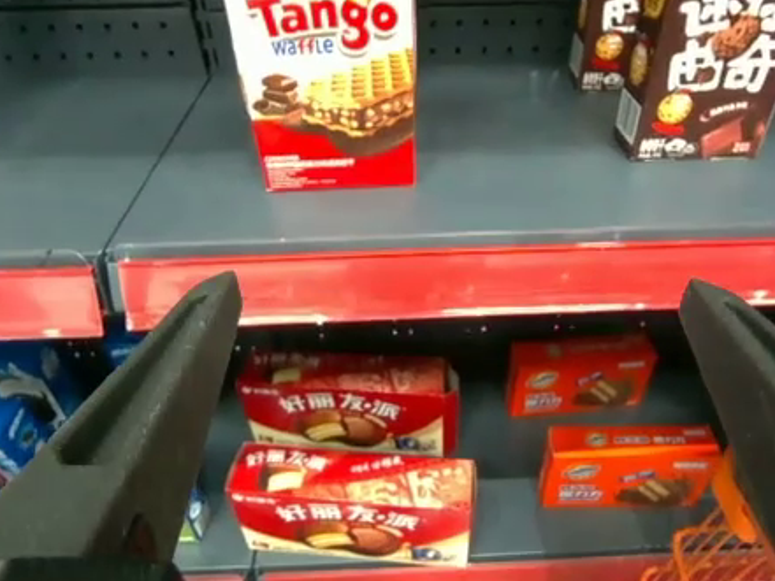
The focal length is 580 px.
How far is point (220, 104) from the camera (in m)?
0.471
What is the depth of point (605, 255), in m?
0.324
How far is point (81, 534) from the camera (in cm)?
6.5
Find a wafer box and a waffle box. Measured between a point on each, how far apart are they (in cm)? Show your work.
Wafer box: pixel (640, 467), depth ≈ 58.5 cm
Waffle box: pixel (354, 504), depth ≈ 52.9 cm
Difference across the image ≈ 28.6 cm
Depth difference = 58.5 - 52.9 = 5.6 cm
Straight-line distance = √(difference across the image² + depth difference²) = √(28.6² + 5.6²) = 29.1 cm
